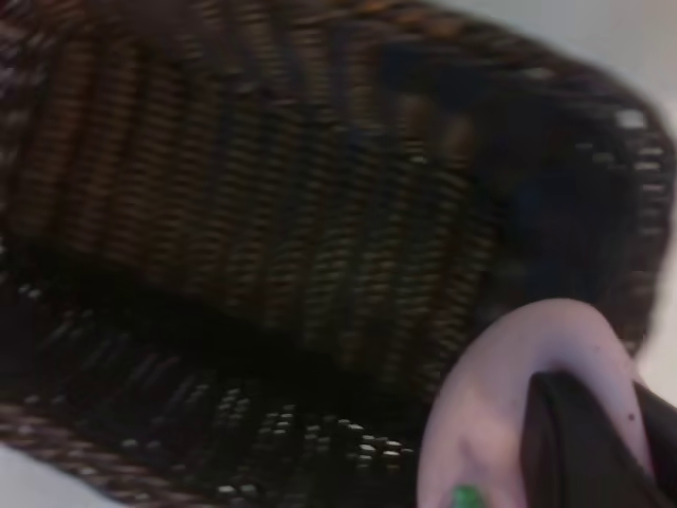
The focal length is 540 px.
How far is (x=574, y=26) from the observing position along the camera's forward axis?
28.2 cm

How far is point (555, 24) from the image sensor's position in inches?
11.16
